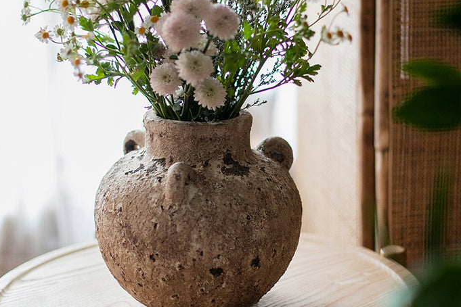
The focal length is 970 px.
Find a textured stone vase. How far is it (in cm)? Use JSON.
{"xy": [198, 217], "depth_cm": 99.9}
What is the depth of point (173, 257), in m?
0.999
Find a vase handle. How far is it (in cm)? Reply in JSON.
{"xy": [179, 183], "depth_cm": 100.2}
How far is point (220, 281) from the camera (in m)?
1.010
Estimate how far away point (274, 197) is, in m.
1.037
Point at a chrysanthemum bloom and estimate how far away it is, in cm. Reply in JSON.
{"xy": [179, 31], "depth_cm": 93.8}
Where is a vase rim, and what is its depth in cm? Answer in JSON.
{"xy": [160, 119], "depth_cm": 106.6}
